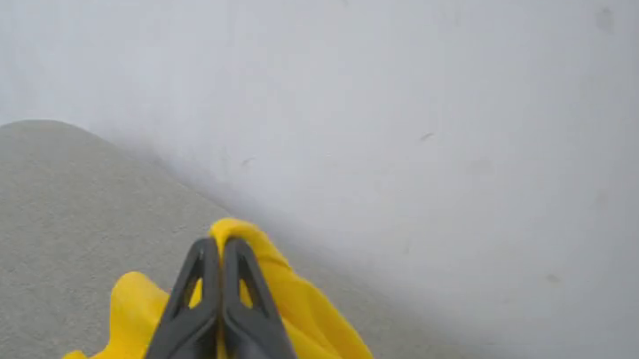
From where the picture was taken, the surface at <603, 61> is about 13.7 inches away.
distance from the surface at <499, 15> to the surface at <326, 280> is roughly 9.9 inches
From the look of it, the surface at <240, 109> is 21.4 inches from the camera.
